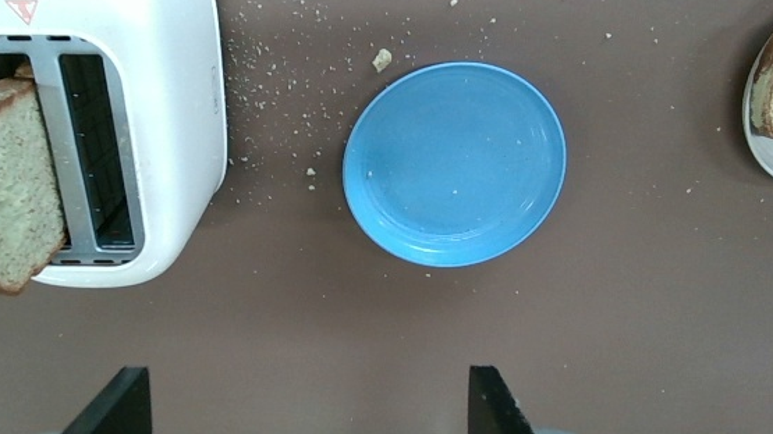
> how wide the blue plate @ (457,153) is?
~19.6 centimeters
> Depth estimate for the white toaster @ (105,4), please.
~28.9 centimeters
